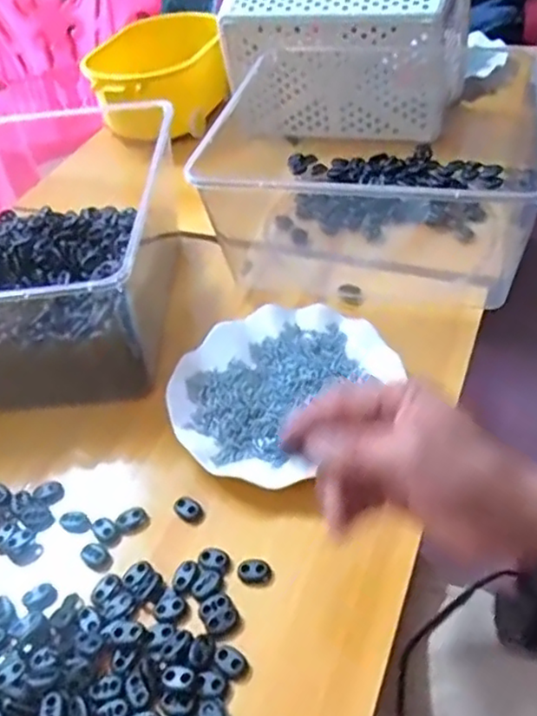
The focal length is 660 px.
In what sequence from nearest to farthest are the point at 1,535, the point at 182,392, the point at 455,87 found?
the point at 1,535
the point at 182,392
the point at 455,87

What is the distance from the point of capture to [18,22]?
3.772ft

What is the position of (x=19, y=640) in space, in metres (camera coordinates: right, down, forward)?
(-0.158, 0.179, 0.443)

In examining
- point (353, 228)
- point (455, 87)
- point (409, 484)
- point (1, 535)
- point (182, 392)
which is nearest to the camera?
point (409, 484)

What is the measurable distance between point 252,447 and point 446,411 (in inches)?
7.91

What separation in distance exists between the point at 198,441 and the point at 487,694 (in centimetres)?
25.7

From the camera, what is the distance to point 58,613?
451mm

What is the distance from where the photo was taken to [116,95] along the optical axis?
833mm

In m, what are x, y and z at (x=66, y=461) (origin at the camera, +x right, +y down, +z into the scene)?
(-0.190, 0.096, 0.641)

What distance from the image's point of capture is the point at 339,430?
1.180 feet

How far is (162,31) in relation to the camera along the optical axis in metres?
0.986

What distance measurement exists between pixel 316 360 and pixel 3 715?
32.2 centimetres

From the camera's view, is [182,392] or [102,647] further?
[182,392]

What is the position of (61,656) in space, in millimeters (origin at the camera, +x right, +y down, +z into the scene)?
(-127, 183, 428)

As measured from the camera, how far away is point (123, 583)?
1.508 ft

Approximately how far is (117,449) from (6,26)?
2.964 ft

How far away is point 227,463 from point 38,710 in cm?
18.7

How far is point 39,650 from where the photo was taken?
17.12 inches

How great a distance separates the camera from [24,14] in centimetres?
114.1

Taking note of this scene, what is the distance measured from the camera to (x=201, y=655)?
0.416 meters

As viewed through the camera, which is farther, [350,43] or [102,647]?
[350,43]

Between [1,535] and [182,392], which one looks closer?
[1,535]

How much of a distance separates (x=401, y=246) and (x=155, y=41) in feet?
1.890
